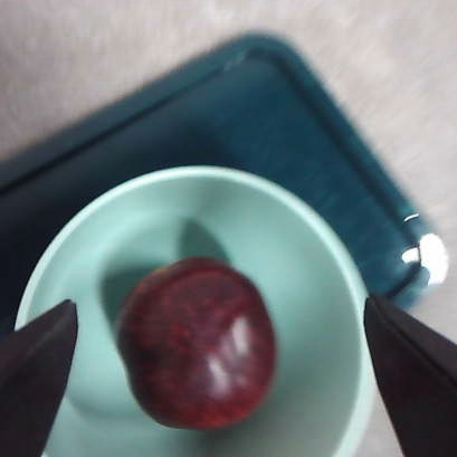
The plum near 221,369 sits 17 cm from the camera.
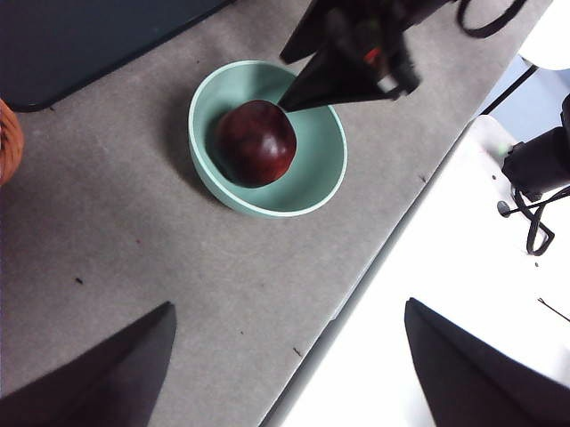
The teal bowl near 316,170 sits 33 cm from the camera.
